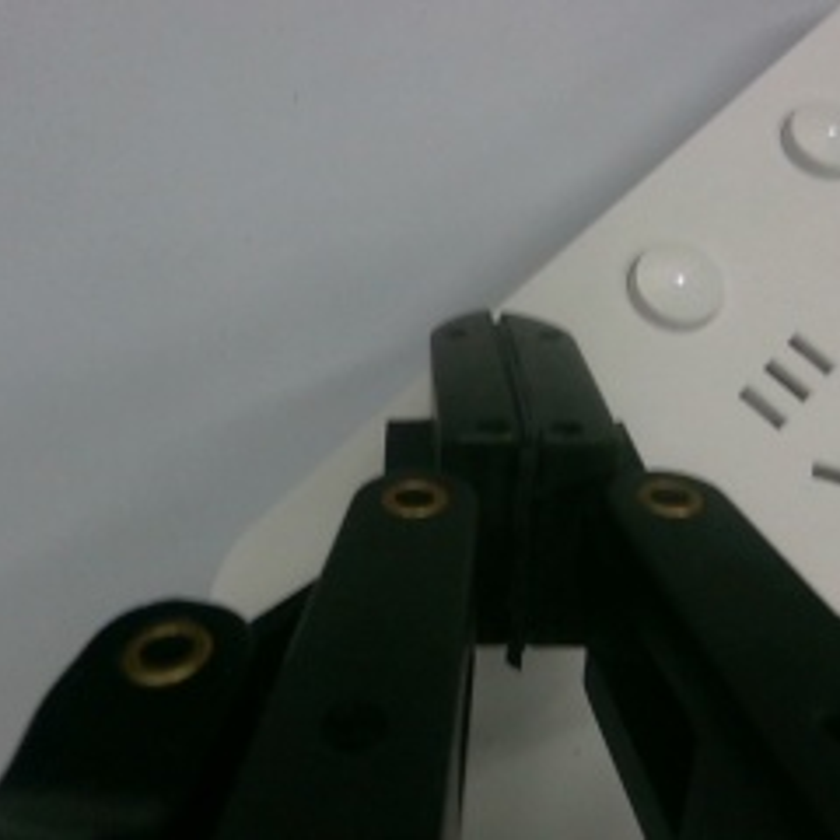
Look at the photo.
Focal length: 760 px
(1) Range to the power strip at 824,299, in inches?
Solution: 4.7 in
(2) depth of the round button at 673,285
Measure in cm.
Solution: 11.8 cm
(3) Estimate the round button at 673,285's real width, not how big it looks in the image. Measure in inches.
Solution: 0.6 in
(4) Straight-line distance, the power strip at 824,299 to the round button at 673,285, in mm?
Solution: 25 mm
